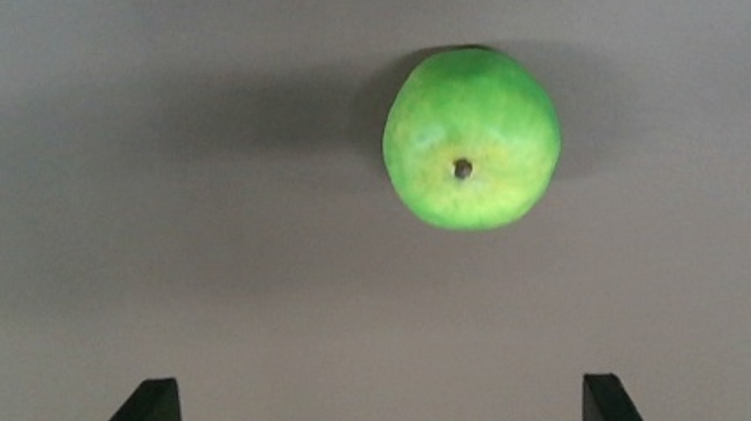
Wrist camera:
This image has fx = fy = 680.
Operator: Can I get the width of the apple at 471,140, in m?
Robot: About 0.078 m.
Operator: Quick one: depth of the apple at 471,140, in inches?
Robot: About 11.1 in.
